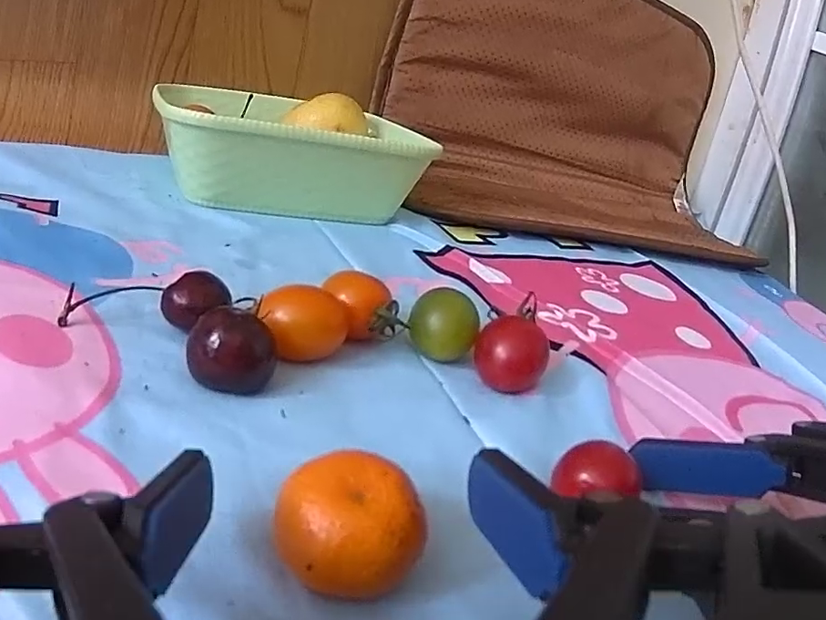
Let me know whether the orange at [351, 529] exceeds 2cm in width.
yes
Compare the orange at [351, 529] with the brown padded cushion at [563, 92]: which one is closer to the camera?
Pretty sure it's the orange.
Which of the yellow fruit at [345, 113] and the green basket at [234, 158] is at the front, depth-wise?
The green basket sits closer.
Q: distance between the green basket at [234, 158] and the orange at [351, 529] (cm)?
Approximately 25.7cm.
